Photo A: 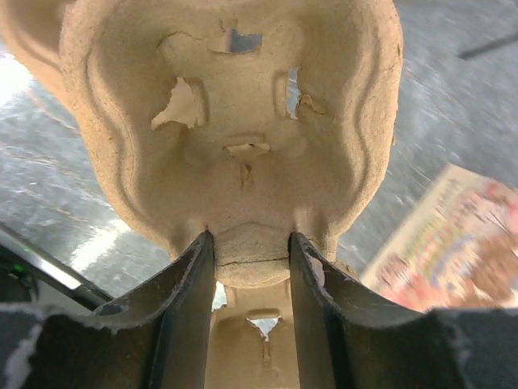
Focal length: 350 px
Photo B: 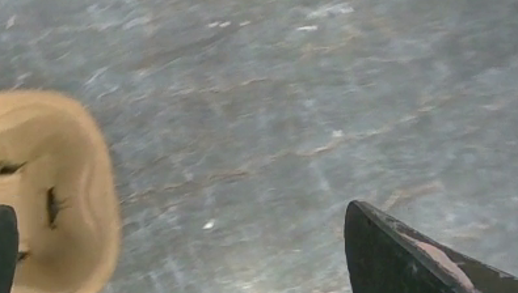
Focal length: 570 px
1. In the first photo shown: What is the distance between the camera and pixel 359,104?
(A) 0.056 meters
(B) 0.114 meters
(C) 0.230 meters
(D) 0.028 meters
(B)
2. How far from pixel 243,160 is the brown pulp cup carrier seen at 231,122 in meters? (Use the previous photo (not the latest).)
0.018 meters.
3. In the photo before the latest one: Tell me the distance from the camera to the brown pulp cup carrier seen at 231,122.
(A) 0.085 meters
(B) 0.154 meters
(B)
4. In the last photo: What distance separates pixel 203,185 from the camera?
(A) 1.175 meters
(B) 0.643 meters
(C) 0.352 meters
(C)
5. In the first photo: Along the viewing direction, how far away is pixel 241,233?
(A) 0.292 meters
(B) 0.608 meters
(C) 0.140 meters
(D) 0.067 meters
(C)
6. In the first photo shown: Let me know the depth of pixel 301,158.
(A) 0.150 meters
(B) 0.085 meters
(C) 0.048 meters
(A)
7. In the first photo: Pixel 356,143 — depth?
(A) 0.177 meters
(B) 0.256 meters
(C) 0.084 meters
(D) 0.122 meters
(D)
